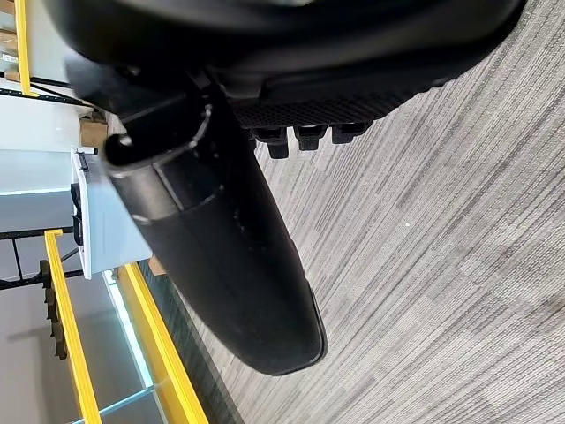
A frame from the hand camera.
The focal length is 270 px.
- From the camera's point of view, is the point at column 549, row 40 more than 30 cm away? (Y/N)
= Y
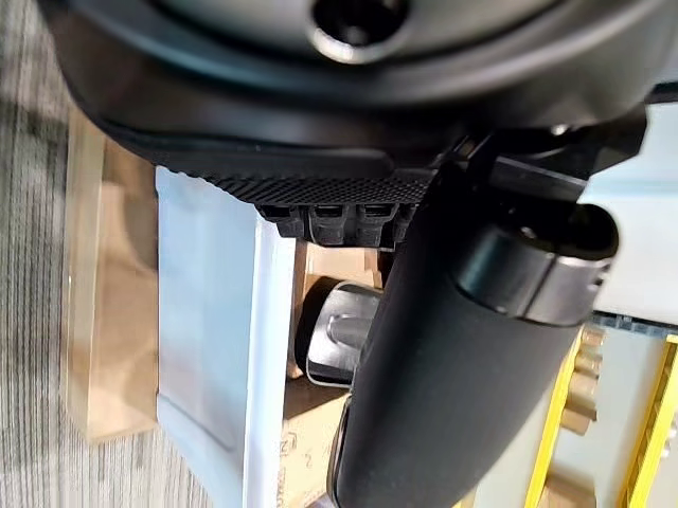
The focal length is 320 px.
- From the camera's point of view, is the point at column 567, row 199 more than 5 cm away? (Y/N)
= Y
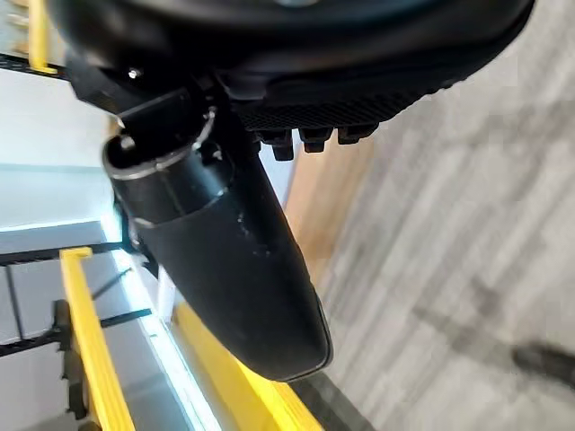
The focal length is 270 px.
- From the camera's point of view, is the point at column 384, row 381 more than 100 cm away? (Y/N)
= N
